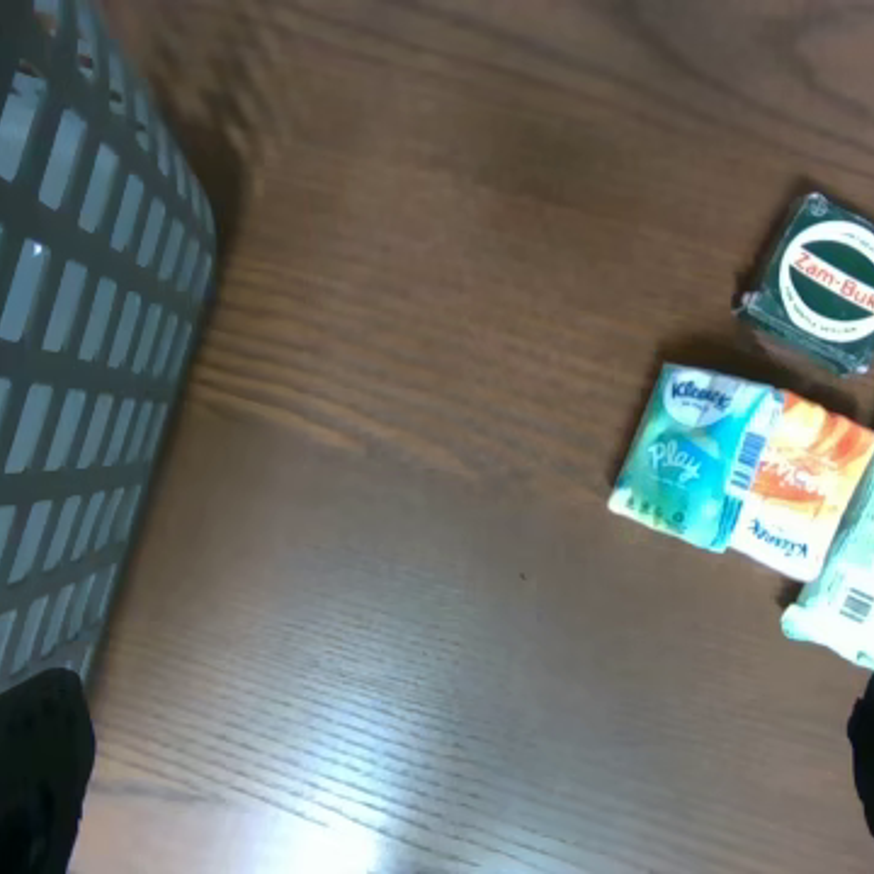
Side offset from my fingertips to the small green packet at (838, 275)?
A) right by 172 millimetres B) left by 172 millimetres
A
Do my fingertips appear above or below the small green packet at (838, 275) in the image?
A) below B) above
A
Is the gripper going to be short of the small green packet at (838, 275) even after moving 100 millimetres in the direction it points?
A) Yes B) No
A
